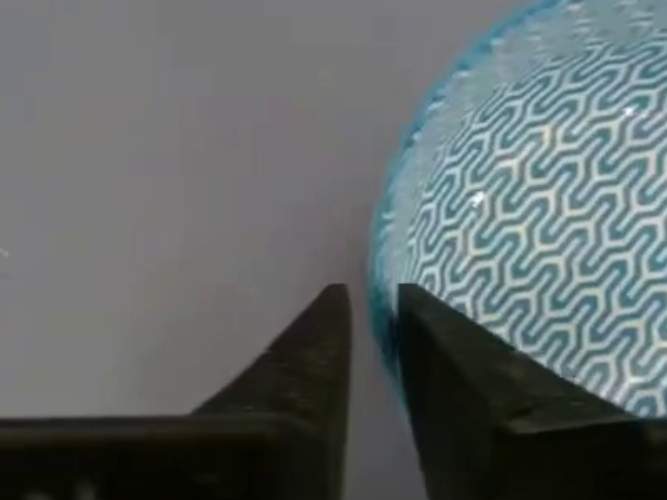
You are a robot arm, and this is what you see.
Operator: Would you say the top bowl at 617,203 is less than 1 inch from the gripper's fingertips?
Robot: Nope
